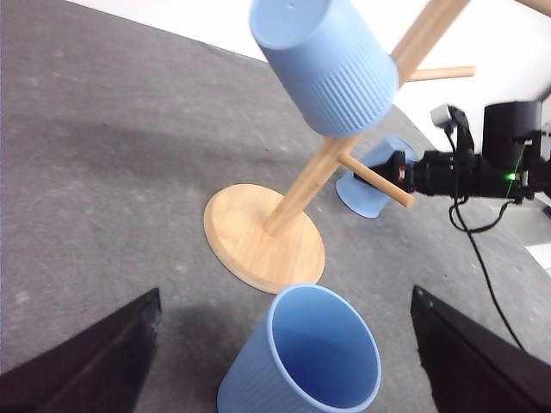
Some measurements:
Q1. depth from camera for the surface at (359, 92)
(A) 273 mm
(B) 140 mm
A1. A

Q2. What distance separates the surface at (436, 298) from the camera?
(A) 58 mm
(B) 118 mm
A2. B

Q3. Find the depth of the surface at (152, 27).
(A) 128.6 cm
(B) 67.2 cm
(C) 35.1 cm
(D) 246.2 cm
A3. B

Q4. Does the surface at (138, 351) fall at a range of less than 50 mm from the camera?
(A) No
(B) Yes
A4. A

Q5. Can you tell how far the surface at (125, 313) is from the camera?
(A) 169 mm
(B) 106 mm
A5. B

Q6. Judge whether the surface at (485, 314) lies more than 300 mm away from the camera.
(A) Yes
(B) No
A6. A

